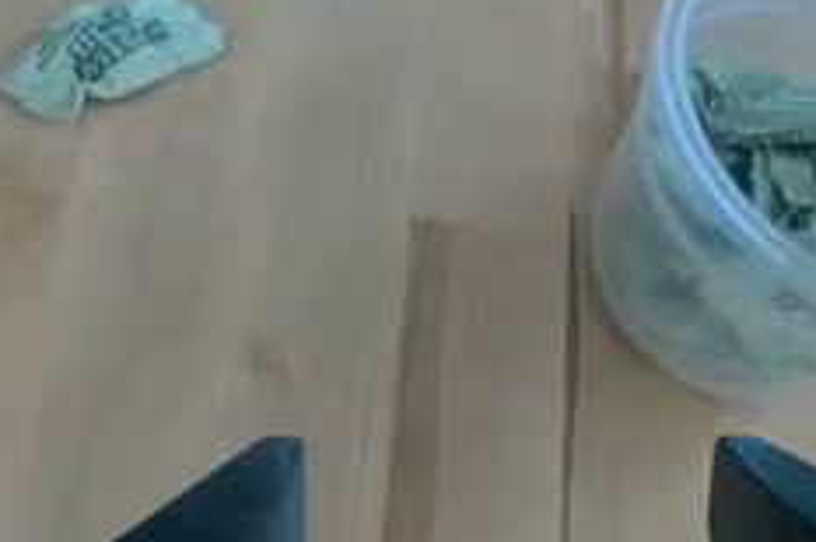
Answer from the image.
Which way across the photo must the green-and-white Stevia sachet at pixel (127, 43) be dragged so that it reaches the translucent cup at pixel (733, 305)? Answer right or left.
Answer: right
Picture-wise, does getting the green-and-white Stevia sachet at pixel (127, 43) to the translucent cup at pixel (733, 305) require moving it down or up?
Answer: down
